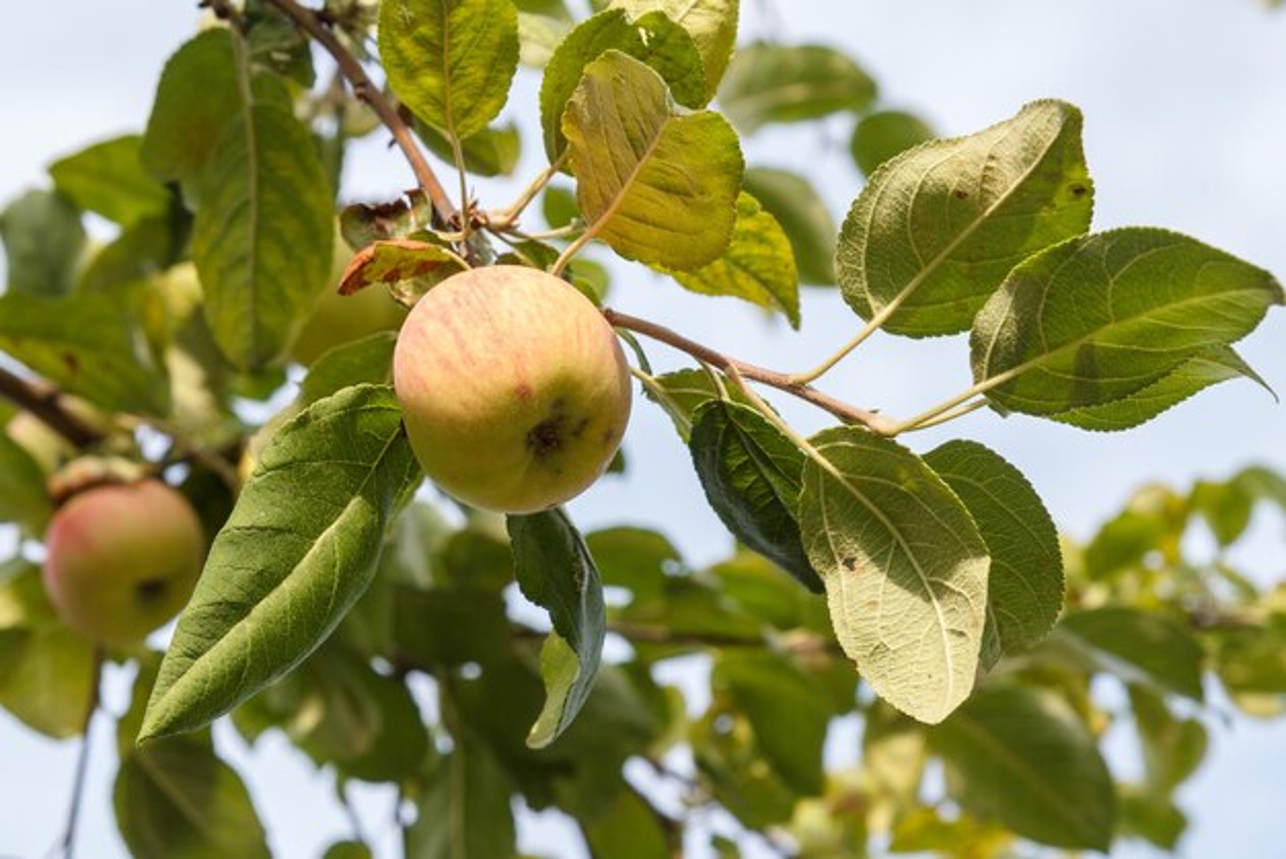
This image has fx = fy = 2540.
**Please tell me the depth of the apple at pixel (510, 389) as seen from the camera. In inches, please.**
Roughly 22.6 inches

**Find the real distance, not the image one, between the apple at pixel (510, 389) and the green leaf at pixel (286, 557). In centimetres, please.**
Roughly 6.6 centimetres

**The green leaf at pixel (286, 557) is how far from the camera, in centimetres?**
Roughly 58.6 centimetres

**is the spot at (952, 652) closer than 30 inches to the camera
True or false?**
True

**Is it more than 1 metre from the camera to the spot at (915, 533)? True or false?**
False

